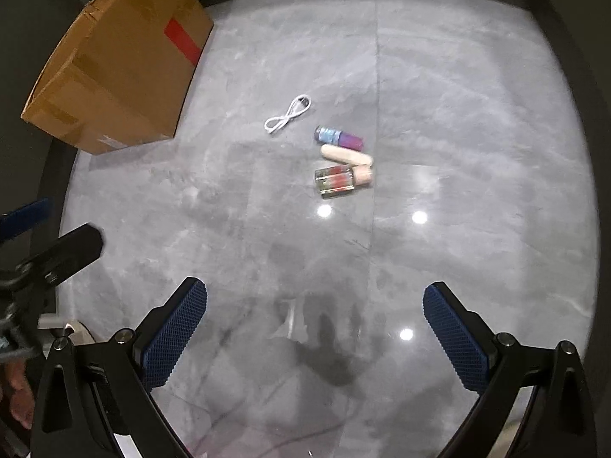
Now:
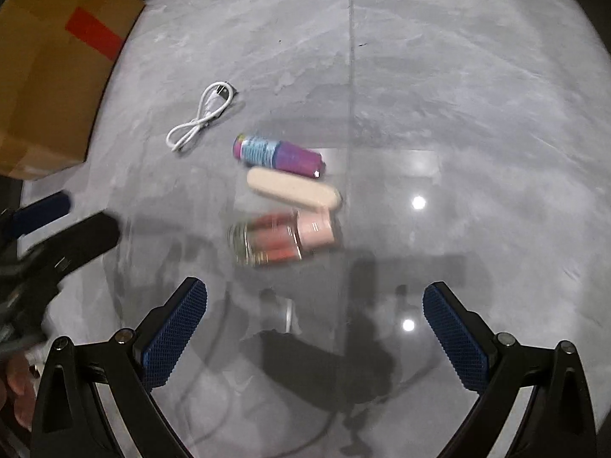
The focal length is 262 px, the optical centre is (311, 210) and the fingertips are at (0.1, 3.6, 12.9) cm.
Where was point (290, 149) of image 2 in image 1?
[347, 135]
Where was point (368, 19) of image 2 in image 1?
[387, 64]
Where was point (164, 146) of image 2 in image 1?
[260, 130]
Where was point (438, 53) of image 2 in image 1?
[427, 87]
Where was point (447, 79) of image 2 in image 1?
[432, 102]
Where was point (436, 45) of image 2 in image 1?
[426, 82]
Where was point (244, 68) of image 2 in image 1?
[312, 88]
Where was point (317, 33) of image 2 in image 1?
[357, 71]
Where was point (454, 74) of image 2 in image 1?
[436, 99]
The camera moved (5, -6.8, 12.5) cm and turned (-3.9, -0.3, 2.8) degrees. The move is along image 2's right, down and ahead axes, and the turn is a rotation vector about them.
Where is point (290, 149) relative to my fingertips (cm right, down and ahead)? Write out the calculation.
Same point in image 1: (347, 135)
Lens distortion: small
Without the rotation = (347, 135) rotated by (3.9, 0.3, -2.8) degrees = (345, 113)
Disparity in x = 345 - 290 = 55 px
Pixels from centre = 345 - 311 = 34 px
Depth = (focal length * move right - pixels from centre * move ahead) / disparity = (262 * 5 - 34 * 12.5) / 55 = (1310 - 425) / 55 = 885 / 55 = 16.1 cm
Right of the camera = (x - centre x) * depth / focal length = (290 - 311) * 16.1 / 262 = -1.3 cm
Down from the camera = (y - centre y) * depth / focal length = (149 - 210) * 16.1 / 262 = -3.7 cm
From the fingertips = (right, down, depth) - fingertips = (-1.3, -3.7, 16.1) - (0.1, 3.6, 12.9) = (-1.4, -7.3, 3.2) cm
Is that point where the fingertips would close? no
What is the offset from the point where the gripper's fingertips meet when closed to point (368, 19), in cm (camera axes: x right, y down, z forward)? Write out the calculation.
Same point in image 1: (387, 64)
Lens distortion: too large to triangulate
Depth by eye ~ 21.7 cm
Right of the camera ~ 6.0 cm
Down from the camera ~ -20.2 cm
From the fingertips = (right, down, depth) - fingertips = (6.0, -20.2, 21.7) - (0.1, 3.6, 12.9) = (5.9, -23.8, 8.8) cm
Is that point where the fingertips would close? no
